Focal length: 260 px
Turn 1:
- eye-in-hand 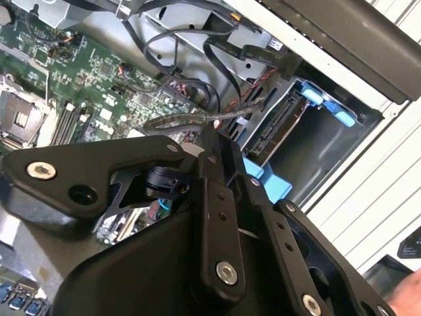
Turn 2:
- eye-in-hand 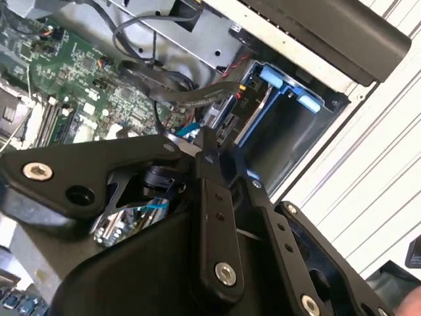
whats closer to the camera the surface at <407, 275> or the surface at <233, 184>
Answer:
The surface at <233, 184>
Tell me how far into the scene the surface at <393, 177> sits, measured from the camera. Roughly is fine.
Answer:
35 centimetres
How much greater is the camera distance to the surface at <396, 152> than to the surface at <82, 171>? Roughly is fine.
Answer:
26 centimetres
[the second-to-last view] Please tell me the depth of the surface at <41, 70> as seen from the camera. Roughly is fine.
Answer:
30 centimetres
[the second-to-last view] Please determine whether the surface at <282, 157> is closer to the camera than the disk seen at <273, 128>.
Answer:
No
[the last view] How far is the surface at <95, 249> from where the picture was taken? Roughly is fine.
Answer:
7 centimetres
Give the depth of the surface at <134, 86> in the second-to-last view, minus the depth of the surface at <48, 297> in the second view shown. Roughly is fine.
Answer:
27 centimetres
